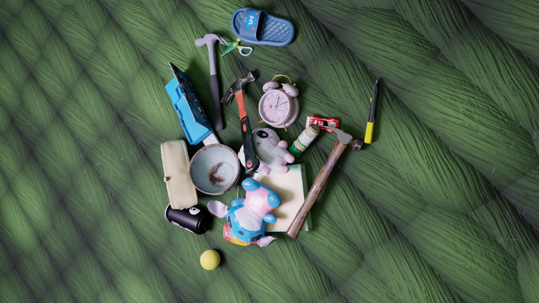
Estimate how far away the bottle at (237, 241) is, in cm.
120.9
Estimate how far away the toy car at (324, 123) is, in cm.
108.6
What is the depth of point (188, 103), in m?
1.185
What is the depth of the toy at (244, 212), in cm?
112.4
